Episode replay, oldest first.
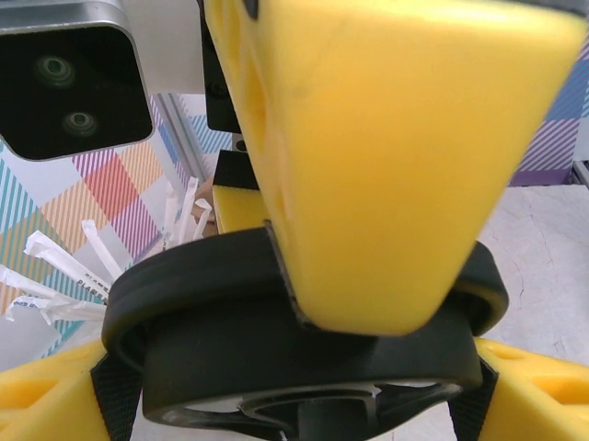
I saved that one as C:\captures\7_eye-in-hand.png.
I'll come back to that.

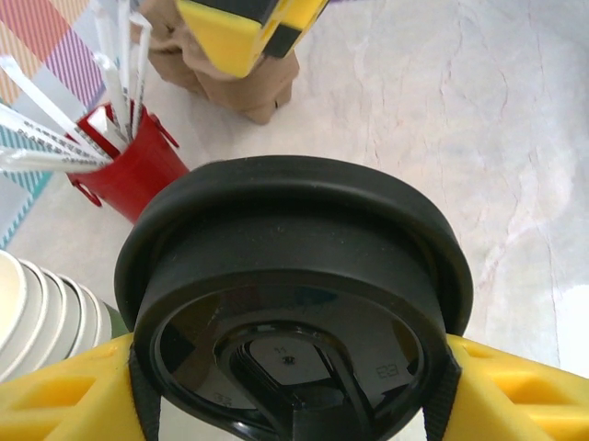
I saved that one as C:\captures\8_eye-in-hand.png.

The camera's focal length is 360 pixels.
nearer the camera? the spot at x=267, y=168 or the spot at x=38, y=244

Should be the spot at x=267, y=168.

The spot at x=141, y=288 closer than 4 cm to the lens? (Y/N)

N

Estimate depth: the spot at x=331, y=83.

Depth: 47.1 cm.

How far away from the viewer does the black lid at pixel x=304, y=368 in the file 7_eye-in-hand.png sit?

I'd say 5.0 cm.

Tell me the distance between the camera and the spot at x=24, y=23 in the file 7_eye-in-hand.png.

Its depth is about 8.6 cm.

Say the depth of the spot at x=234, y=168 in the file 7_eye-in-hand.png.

Close to 12.0 cm.

